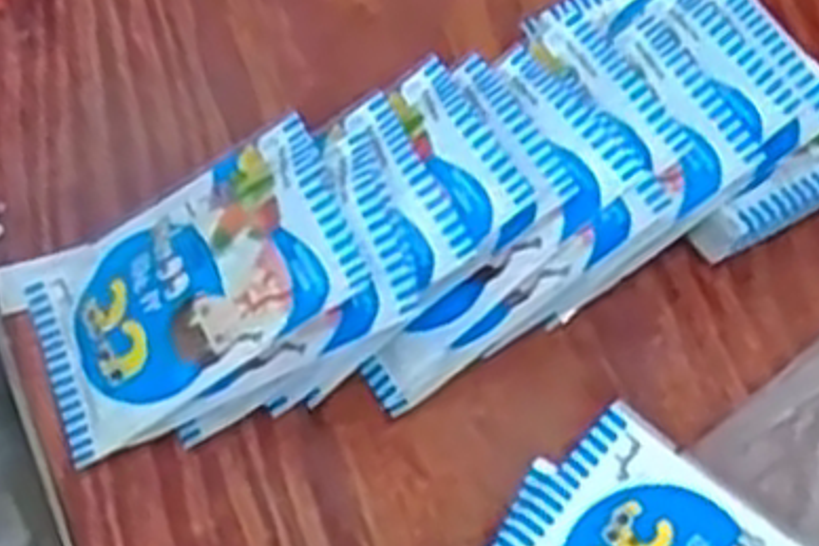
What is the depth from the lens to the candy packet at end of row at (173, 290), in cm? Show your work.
Edges: (50, 390), (337, 202)
True span across the view ≈ 10.2 cm
Apparent span = sqrt((337 - 50)^2 + (390 - 202)^2) = 343 px
Focal length ≈ 1420 px
Depth = focal length * true span / apparent span = 1420 * 10.2 / 343 = 42.2 cm
